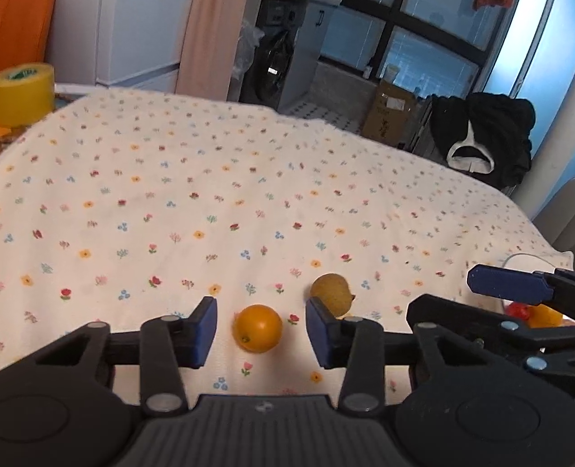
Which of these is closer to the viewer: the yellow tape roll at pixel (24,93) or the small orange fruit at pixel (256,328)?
It looks like the small orange fruit is nearer.
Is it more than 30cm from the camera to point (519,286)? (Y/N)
N
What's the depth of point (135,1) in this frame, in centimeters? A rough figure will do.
I'd estimate 63cm.
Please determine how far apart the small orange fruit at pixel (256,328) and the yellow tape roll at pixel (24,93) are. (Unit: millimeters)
Looks like 333mm.
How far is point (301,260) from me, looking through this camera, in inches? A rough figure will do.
It's about 9in away.
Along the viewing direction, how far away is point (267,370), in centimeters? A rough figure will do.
Point (267,370) sits about 17cm away.
